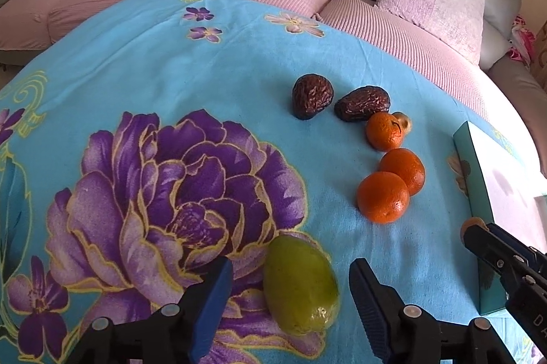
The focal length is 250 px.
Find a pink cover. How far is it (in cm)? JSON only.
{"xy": [351, 15], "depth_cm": 43.3}
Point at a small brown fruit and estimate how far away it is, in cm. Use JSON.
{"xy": [313, 92], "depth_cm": 19.1}
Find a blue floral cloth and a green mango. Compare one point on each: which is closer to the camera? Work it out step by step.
Blue floral cloth: at (146, 149), depth ≈ 14.2 cm
Green mango: at (301, 290), depth ≈ 10.7 cm
Depths: 10.7 < 14.2
Closer: green mango
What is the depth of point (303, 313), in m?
0.104
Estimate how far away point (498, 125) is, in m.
0.413
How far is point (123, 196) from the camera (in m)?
0.123
